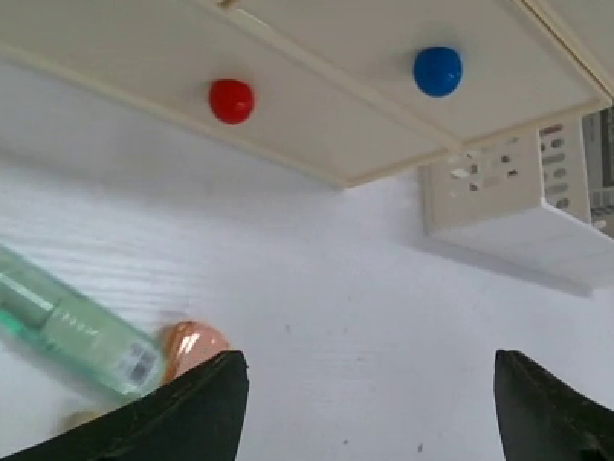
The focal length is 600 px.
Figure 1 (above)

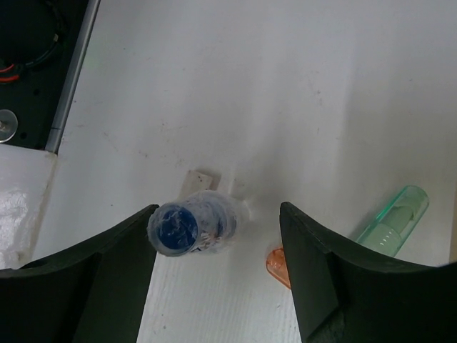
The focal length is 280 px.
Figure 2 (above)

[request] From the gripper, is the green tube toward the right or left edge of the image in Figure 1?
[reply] left
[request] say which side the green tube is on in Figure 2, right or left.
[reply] right
